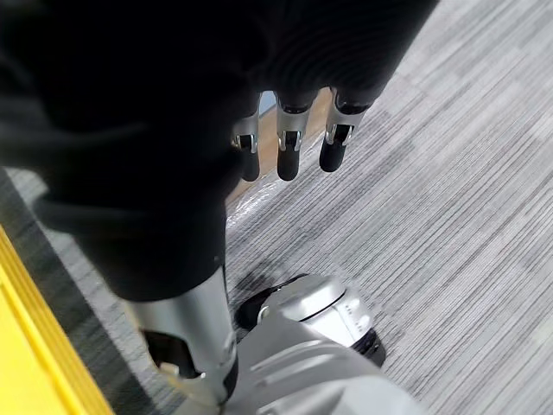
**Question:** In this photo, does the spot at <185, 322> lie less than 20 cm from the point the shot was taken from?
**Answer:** yes

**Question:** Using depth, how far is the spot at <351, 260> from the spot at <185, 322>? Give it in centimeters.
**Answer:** 49.8 cm

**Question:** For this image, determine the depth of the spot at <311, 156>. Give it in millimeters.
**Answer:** 616 mm

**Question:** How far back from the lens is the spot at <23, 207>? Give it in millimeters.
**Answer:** 593 mm

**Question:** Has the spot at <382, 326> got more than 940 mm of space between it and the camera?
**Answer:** no

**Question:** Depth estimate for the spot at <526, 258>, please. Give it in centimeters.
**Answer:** 54.6 cm

